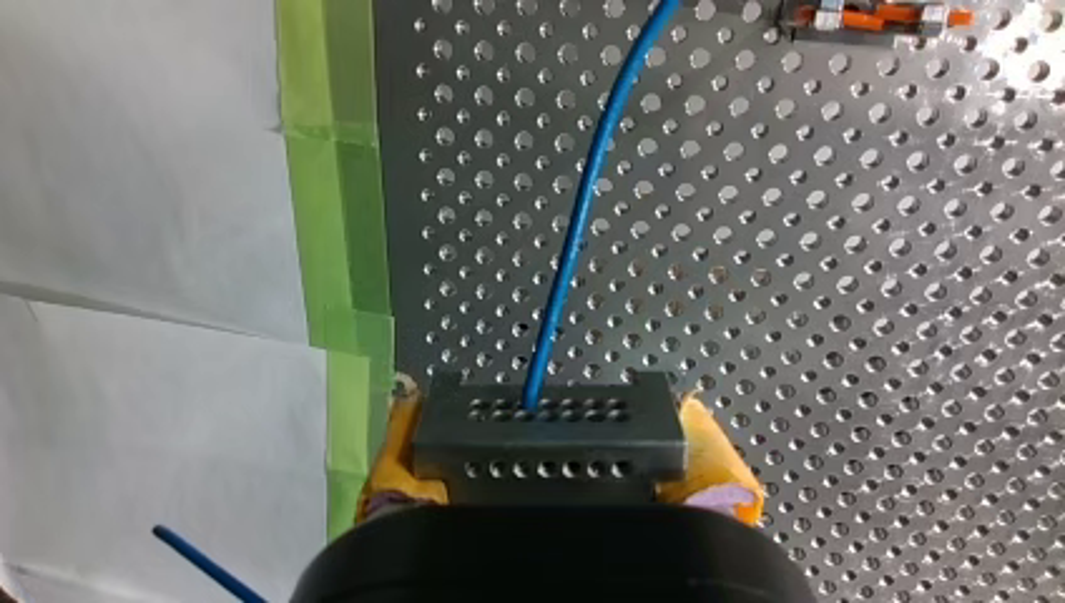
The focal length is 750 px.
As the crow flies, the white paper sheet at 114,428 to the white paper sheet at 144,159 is 18.8 centimeters.
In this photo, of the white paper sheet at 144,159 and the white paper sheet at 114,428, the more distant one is the white paper sheet at 114,428.
